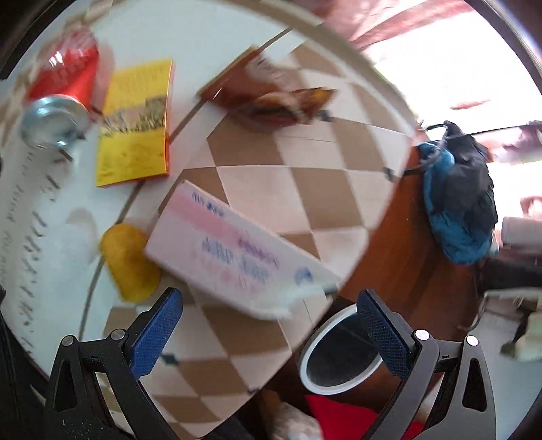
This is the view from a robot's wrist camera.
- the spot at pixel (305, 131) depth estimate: 15.6cm
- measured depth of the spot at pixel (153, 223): 13.5cm
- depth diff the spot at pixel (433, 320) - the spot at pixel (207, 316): 72.1cm
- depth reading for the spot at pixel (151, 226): 13.5cm
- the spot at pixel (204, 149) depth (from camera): 13.9cm
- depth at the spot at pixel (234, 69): 13.5cm
